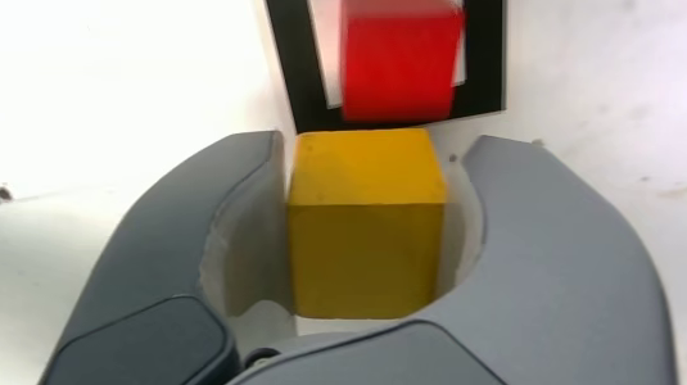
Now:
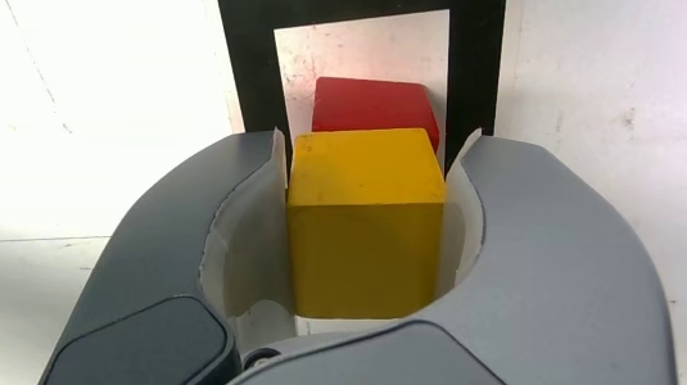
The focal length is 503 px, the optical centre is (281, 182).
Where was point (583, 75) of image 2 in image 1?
out of view
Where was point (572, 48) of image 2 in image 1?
out of view
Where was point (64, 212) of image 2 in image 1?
[108, 157]
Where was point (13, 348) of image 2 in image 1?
[59, 313]
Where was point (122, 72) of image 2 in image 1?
[160, 3]
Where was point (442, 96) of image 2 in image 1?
out of view
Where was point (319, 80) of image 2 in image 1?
out of view
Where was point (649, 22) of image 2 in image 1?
out of view
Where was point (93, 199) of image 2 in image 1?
[135, 140]
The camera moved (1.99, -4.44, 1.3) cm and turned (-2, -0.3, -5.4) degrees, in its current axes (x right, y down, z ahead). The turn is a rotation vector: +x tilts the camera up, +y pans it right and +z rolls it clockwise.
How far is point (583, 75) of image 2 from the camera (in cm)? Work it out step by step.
Match in image 1: out of view, so can't triangulate
Estimated depth ≈ 17.9 cm
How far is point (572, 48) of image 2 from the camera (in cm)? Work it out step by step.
Match in image 1: out of view, so can't triangulate
Estimated depth ≈ 17.4 cm
